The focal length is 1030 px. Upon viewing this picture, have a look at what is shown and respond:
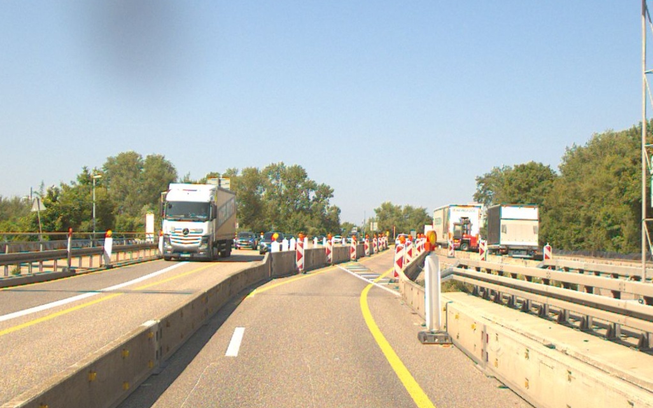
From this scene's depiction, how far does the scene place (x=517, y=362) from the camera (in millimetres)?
10183

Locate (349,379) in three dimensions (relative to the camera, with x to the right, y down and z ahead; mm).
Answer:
(234, 1757, 10746)

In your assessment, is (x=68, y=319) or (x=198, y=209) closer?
(x=68, y=319)

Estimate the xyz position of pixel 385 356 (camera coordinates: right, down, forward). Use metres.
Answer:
(0.74, 1.82, 12.83)

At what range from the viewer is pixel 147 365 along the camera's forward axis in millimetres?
10340

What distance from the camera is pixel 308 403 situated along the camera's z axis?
919cm

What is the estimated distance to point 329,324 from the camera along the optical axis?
17.0 meters

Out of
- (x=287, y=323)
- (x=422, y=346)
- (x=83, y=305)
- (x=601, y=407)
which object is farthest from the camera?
(x=83, y=305)

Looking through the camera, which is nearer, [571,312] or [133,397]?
[133,397]

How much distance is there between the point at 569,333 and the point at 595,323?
1172mm

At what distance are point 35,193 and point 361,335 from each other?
1808 inches

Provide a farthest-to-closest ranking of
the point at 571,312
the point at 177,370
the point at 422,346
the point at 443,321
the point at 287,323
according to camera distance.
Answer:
the point at 571,312
the point at 287,323
the point at 443,321
the point at 422,346
the point at 177,370

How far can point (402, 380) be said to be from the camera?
1071 centimetres

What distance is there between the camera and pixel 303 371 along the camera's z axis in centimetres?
1134

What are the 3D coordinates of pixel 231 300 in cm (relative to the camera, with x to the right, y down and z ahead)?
(-208, 202, 2242)

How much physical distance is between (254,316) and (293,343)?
466cm

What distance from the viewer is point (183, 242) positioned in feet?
175

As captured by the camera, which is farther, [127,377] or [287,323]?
[287,323]

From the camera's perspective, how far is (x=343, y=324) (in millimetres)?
17005

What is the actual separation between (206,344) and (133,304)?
23.8 feet

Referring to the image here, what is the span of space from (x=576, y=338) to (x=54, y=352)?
699 centimetres

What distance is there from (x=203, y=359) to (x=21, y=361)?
6.96 ft

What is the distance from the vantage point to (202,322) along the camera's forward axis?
16.3 meters
